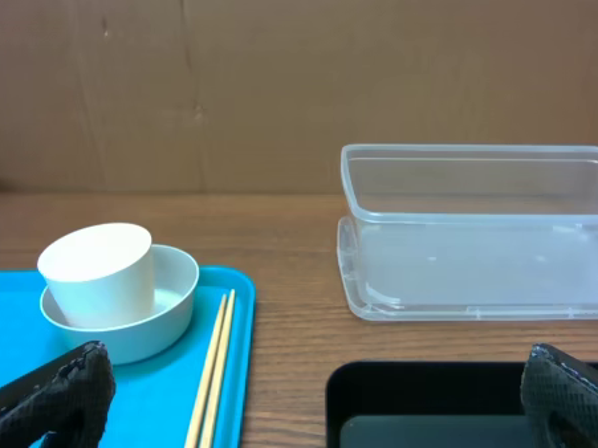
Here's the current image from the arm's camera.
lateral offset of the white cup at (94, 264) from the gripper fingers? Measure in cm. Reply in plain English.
To line the gripper up with the white cup at (94, 264), it needs to move 16.3 cm to the left.
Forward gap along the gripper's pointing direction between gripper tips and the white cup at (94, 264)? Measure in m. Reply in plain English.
The forward distance from the fingertips along the gripper's pointing direction to the white cup at (94, 264) is 0.194 m.
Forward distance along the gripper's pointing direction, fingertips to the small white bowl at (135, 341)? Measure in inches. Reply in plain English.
To be level with the small white bowl at (135, 341), the gripper must still advance 7.0 in.
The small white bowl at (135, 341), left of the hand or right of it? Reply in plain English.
With respect to the fingers, the small white bowl at (135, 341) is located on the left.
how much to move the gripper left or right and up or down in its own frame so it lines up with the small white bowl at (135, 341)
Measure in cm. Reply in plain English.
The alignment correction needed for the small white bowl at (135, 341) in gripper coordinates is 13.6 cm to the left and 15.3 cm down.
